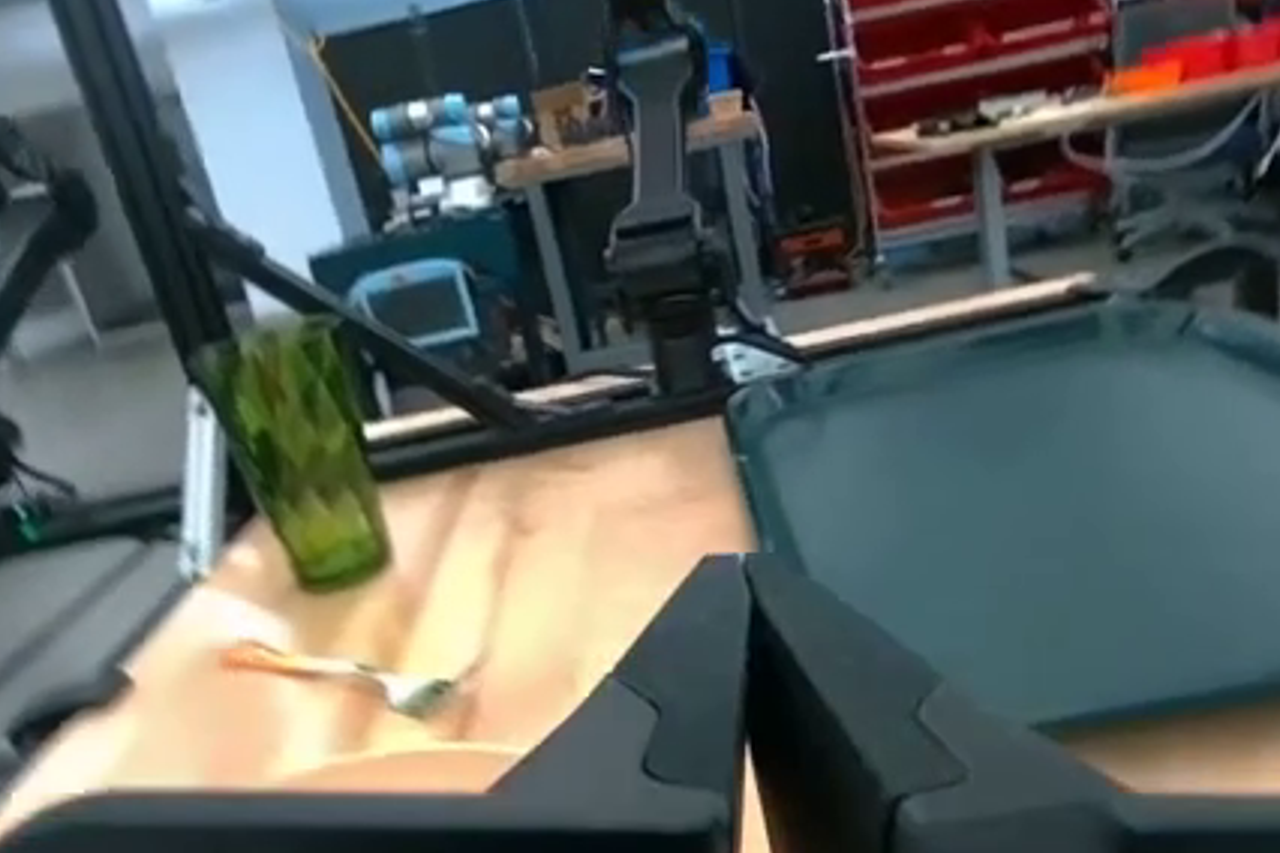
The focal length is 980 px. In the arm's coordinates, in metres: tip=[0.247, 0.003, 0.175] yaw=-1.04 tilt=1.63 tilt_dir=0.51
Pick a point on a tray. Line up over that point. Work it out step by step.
Tray: at (1179, 494)
Going straight down, the gripper lands: below the picture
Offset right in the picture ≈ 0.212 m
Offset up in the picture ≈ 0.334 m
Picture right, in the arm's axes = (cos(yaw), sin(yaw)) = (cos(-1.04), sin(-1.04)) = (0.506, -0.862)
Picture up, in the arm's axes = (-sin(yaw), cos(yaw)) = (0.862, 0.506)
Move = offset right × picture right + offset up × picture up = 0.212 × (0.506, -0.862) + 0.334 × (0.862, 0.506) = (0.395, -0.014) m
New position = tip + move = (0.247, 0.003) + (0.395, -0.014) = (0.642, -0.011) m
Length of the move = √(0.395² + (-0.014)²) = 0.395 m
Lined up before the move (within 0.02 m)? 0.395 ≥ 0.02, so no
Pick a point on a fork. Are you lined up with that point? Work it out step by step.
Fork: at (344, 674)
Going straight down, the gripper lands: below the picture
Offset right in the picture ≈ -0.202 m
Offset up in the picture ≈ 0.320 m
Picture right, in the arm's axes = (cos(yaw), sin(yaw)) = (cos(-1.04), sin(-1.04)) = (0.506, -0.862)
Picture up, in the arm's axes = (-sin(yaw), cos(yaw)) = (0.862, 0.506)
Move = offset right × picture right + offset up × picture up = -0.202 × (0.506, -0.862) + 0.320 × (0.862, 0.506) = (0.174, 0.336) m
New position = tip + move = (0.247, 0.003) + (0.174, 0.336) = (0.421, 0.339) m
Length of the move = √(0.174² + 0.336²) = 0.378 m
Lined up (within 0.02 m)? 0.378 ≥ 0.02, so no
